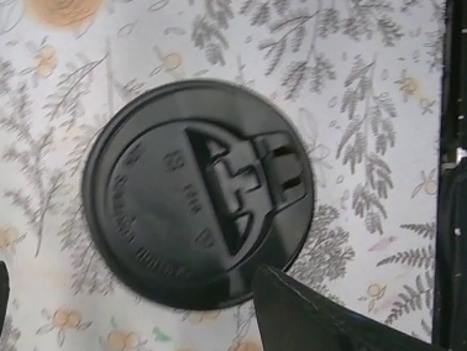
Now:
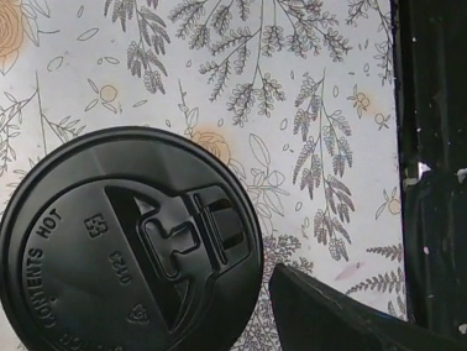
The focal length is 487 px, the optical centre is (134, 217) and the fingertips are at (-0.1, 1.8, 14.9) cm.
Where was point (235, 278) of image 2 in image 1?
[290, 216]
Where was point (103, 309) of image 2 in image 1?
[174, 232]
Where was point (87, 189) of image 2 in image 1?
[169, 128]
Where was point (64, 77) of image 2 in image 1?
[133, 43]
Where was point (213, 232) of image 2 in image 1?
[275, 175]
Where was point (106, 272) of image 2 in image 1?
[180, 201]
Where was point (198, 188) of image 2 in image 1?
[266, 134]
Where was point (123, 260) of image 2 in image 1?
[195, 192]
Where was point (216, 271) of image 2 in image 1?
[275, 208]
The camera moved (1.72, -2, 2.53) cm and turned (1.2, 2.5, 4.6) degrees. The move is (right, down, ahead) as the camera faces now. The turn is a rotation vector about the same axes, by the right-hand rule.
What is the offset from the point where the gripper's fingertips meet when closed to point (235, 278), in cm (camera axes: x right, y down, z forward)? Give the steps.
In image 1: (290, 216)
Lens distortion: small
With the camera's turn undone = (290, 216) rotated by (-1.2, -2.5, -4.6) degrees = (267, 215)
Parallax in y = 215 - 278 = -63 px
Pixels from centre = 215 - 217 = -2 px
Depth = (focal length * move down - pixels from centre * move ahead) / parallax = (487 * (-2) - (-2) * 2.53) / (-63) = (-974 - (-5.06)) / (-63) = -968.94 / (-63) = 15.4 cm
Right of the camera = (x - centre x) * depth / focal length = (235 - 134) * 15.4 / 487 = 3.2 cm
Down from the camera = (y - centre y) * depth / focal length = (278 - 217) * 15.4 / 487 = 1.9 cm
From the fingertips = (right, down, depth) - fingertips = (3.2, 1.9, 15.4) - (-0.1, 1.8, 14.9) = (3.3, 0.1, 0.5) cm
If I closed now, would that point be between the fingertips? maybe
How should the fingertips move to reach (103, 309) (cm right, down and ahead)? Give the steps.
In image 1: (174, 232)
Lens distortion: small
With the camera's turn undone = (174, 232) rotated by (-1.2, -2.5, -4.6) degrees = (154, 240)
Parallax in y = 240 - 309 = -69 px
Pixels from centre = 240 - 217 = 23 px
Depth = (focal length * move down - pixels from centre * move ahead) / parallax = (487 * (-2) - 23 * 2.53) / (-69) = (-974 - 58.19) / (-69) = -1032.19 / (-69) = 15.0 cm
Right of the camera = (x - centre x) * depth / focal length = (103 - 134) * 15.0 / 487 = -1.0 cm
Down from the camera = (y - centre y) * depth / focal length = (309 - 217) * 15.0 / 487 = 2.8 cm
From the fingertips = (right, down, depth) - fingertips = (-1.0, 2.8, 15.0) - (-0.1, 1.8, 14.9) = (-0.9, 1.0, 0.1) cm
If I closed now, would that point be between the fingertips? yes
